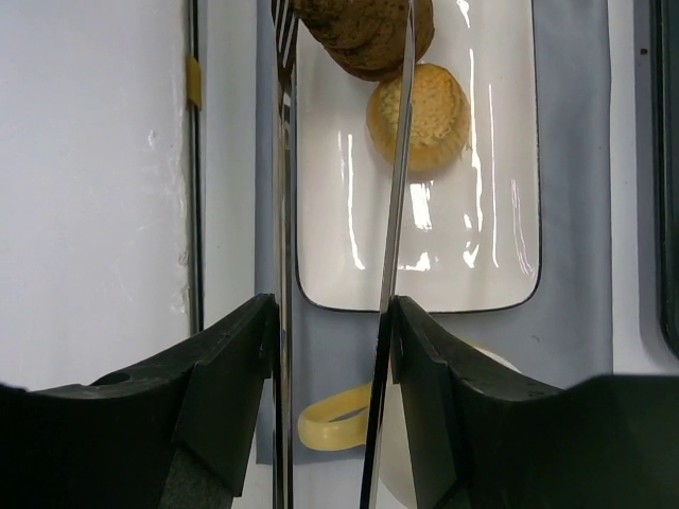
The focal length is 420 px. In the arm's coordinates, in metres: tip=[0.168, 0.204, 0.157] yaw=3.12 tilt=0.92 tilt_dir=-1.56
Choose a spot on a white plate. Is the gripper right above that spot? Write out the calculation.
White plate: at (470, 235)
Spot straight below the gripper: (349, 291)
Gap right in the picture: about 0.078 m
Gap up in the picture: about 0.036 m
Picture right, in the arm's axes = (cos(yaw), sin(yaw)) = (cos(3.12), sin(3.12)) = (-1.000, 0.022)
Picture up, in the arm's axes = (-sin(yaw), cos(yaw)) = (-0.022, -1.000)
Move = gap right * picture right + gap up * picture up = 0.078 * (-1.000, 0.022) + 0.036 * (-0.022, -1.000) = (-0.079, -0.034) m
New position = tip + move = (0.168, 0.204) + (-0.079, -0.034) = (0.089, 0.170) m
Distance to move = sqrt((-0.079)^2 + (-0.034)^2) = 0.086 m
Lined up (within 0.02 m)? 0.086 >= 0.02, so no
